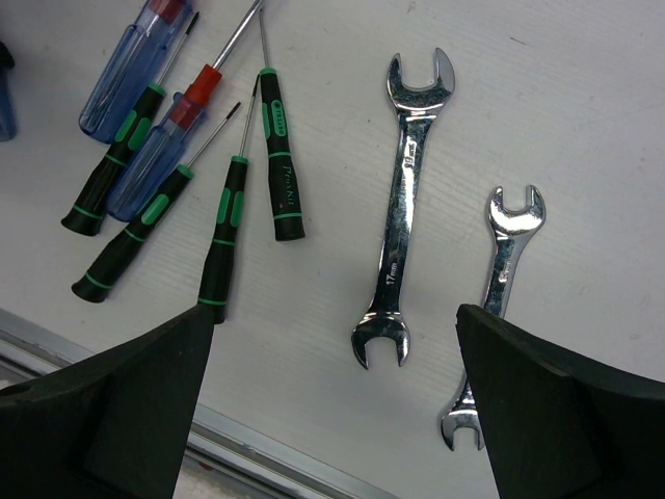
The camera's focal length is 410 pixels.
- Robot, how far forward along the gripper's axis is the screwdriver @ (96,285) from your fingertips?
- Approx. 6.3 cm.
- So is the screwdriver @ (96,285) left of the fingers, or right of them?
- Left.
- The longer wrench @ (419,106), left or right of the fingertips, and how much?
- 4.9 cm right.
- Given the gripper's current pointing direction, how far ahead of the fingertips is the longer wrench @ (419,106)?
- Approx. 13.2 cm.
